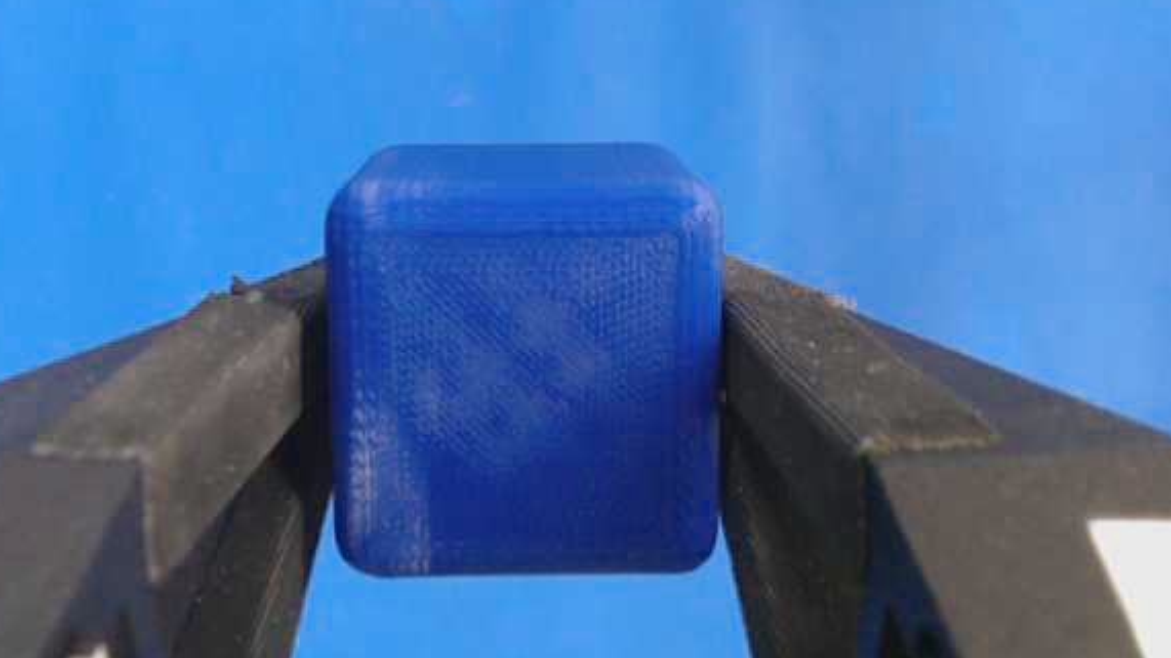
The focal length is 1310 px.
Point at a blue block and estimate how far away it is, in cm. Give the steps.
Pixel: (523, 361)
Opposite edges: (332, 362), (721, 356)
Apparent size = √((721 − 332)² + (362 − 356)²) = 389 px
Actual size ≈ 3.8 cm
Depth = focal length × actual size ÷ apparent size = 1310 × 3.8 ÷ 389 = 12.8 cm
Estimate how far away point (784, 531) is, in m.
0.13
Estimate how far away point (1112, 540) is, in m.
0.09
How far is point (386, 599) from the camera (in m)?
0.37
